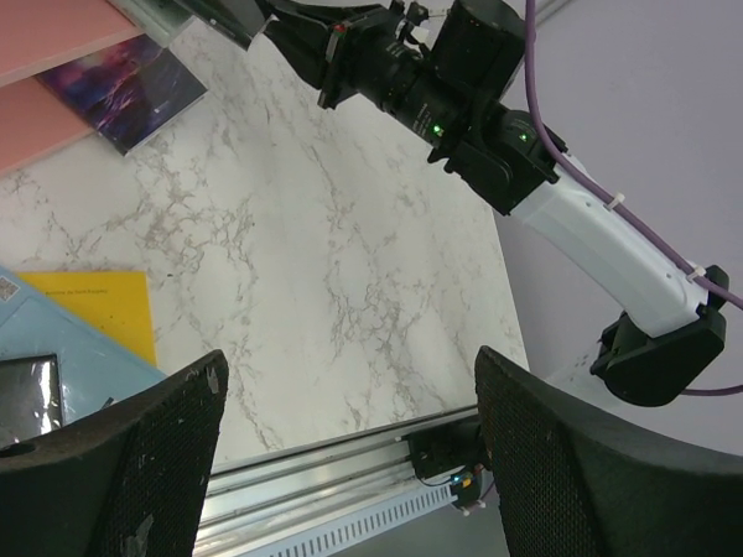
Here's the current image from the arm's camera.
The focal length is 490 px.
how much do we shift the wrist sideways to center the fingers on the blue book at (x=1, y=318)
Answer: 32.5 cm to the left
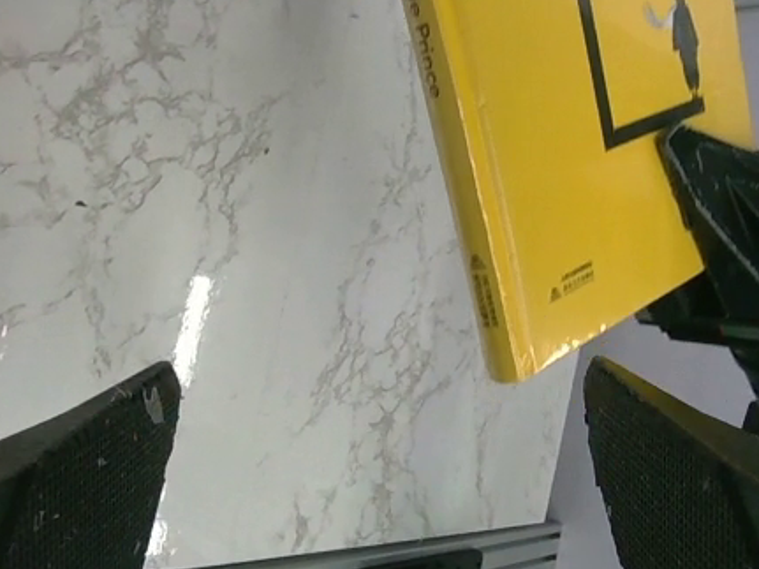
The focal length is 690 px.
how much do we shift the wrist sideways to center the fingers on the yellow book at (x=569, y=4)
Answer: 5.9 cm to the right
